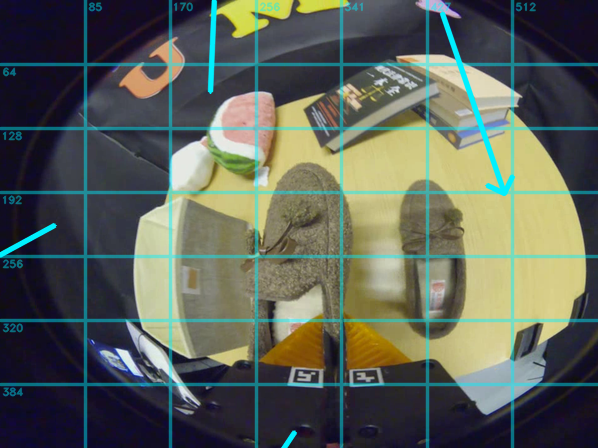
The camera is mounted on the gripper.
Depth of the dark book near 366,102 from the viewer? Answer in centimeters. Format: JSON {"answer_cm": 28.9}
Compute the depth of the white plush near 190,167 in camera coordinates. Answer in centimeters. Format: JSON {"answer_cm": 45.2}
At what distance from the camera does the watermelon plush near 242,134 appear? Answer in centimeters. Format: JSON {"answer_cm": 36.6}
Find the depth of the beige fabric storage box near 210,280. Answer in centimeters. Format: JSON {"answer_cm": 28.1}
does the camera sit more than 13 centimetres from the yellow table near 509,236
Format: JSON {"answer": true}
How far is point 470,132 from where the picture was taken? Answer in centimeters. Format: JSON {"answer_cm": 22.1}
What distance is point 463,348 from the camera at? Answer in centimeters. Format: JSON {"answer_cm": 15.6}
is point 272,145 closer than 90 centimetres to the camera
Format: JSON {"answer": true}
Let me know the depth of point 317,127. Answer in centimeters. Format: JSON {"answer_cm": 36.8}
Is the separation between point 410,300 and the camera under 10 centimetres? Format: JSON {"answer": false}
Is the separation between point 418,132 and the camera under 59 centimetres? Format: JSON {"answer": true}
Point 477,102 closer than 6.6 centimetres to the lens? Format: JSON {"answer": false}
